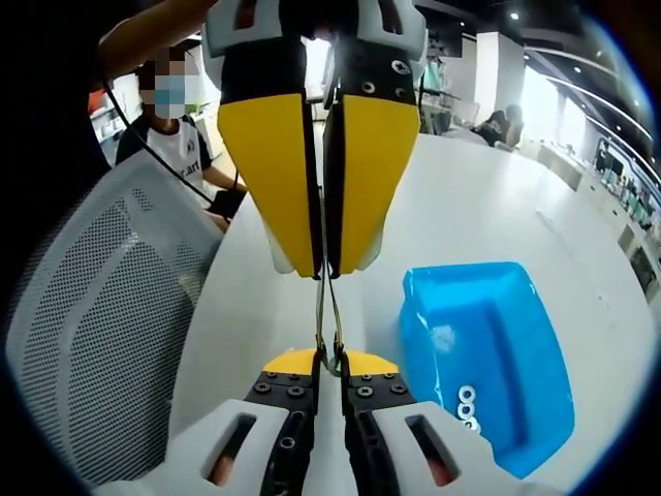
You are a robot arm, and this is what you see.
[INFO] farther one between the point at column 237, row 374 and the seated person near column 177, row 140: the seated person near column 177, row 140
[INFO] camera-to-point at column 426, row 362 distance: 4.2 in
[INFO] the point at column 508, row 280 / the seated person near column 177, row 140 distance: 34.0 in
[INFO] lens-to-point at column 348, row 370 distance: 3.3 in
[INFO] the point at column 436, row 398 camera range: 3.4 in
[INFO] distant one of the point at column 427, row 390, the point at column 508, row 280: the point at column 508, row 280
